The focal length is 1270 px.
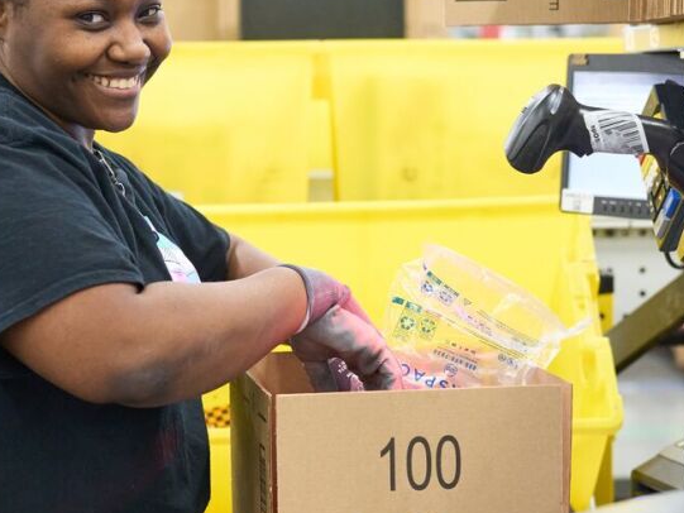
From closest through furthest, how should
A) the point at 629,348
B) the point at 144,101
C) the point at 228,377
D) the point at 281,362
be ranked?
the point at 228,377
the point at 281,362
the point at 629,348
the point at 144,101

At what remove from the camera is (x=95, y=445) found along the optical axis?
141 cm

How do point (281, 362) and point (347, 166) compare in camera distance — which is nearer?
point (281, 362)

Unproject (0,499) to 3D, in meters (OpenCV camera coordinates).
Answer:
(-0.37, 0.26, 1.38)

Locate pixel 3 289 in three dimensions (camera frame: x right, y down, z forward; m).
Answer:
(-0.32, 0.03, 1.20)

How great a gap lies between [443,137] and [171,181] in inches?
28.5

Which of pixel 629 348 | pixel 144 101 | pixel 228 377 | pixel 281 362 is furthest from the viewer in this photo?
pixel 144 101

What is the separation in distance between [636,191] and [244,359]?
1331 mm

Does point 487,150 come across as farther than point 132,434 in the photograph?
Yes

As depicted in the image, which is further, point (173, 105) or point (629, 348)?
point (173, 105)

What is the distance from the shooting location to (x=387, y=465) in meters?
1.35

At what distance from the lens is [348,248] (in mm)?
2552

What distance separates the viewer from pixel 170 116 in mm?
3241

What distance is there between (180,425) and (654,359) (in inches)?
202

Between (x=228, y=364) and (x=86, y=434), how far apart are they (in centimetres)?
21

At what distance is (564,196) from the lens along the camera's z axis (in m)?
2.49

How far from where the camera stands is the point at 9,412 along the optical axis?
1376 mm

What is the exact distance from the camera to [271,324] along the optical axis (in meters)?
1.35

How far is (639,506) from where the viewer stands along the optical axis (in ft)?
3.02

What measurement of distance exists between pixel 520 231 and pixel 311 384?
1.05 metres

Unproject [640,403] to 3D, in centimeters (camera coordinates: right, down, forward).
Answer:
(131, 64, 558)

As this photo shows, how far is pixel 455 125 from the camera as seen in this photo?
3.34 meters

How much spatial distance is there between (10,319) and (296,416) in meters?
0.32
